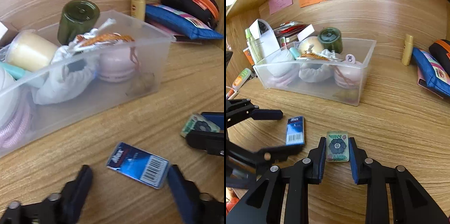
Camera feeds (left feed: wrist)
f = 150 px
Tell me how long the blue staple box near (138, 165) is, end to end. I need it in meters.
0.051 m
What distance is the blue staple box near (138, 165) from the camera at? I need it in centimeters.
12.4 cm
